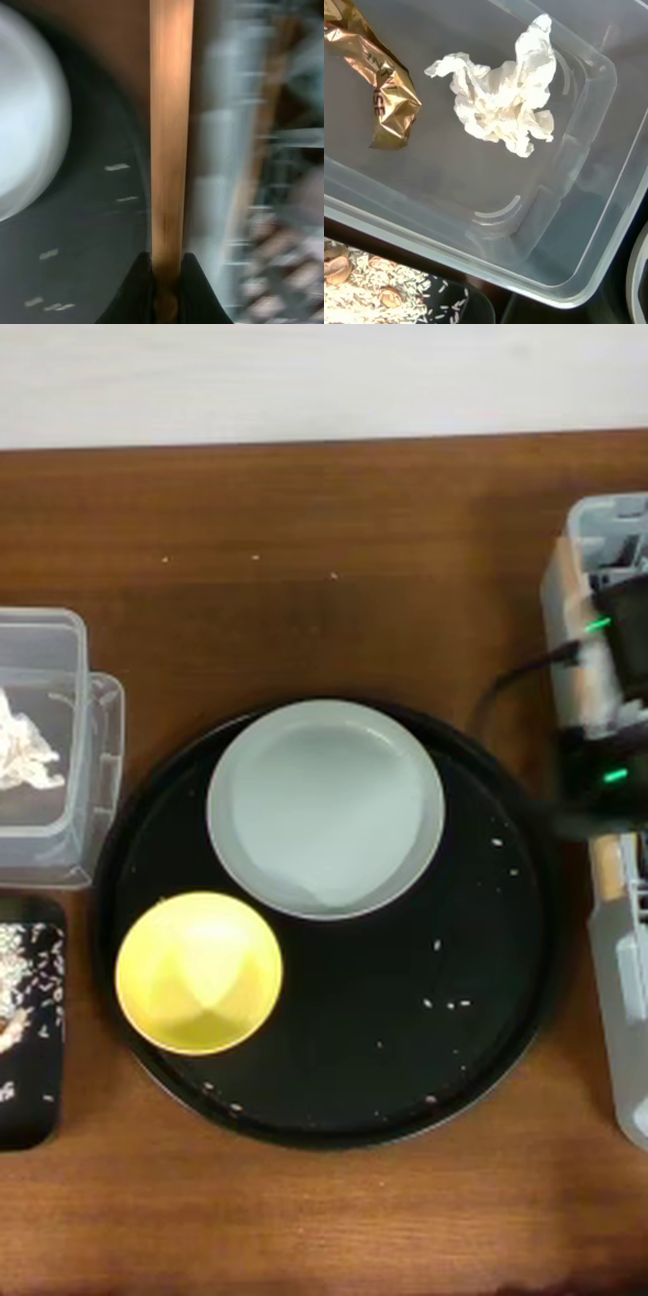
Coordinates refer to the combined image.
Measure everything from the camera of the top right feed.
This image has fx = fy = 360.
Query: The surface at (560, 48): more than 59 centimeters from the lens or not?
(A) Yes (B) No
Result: B
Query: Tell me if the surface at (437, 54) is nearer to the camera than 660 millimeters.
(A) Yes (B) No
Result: A
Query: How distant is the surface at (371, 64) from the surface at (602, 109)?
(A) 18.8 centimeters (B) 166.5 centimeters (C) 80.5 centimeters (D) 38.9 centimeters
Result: A
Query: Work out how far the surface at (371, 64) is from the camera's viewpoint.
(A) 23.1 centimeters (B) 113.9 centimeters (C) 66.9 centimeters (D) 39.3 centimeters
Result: A
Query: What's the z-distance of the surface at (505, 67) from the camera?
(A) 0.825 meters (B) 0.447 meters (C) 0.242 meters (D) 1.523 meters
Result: C
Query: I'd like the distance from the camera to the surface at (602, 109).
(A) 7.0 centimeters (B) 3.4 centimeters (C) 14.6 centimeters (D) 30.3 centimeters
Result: D
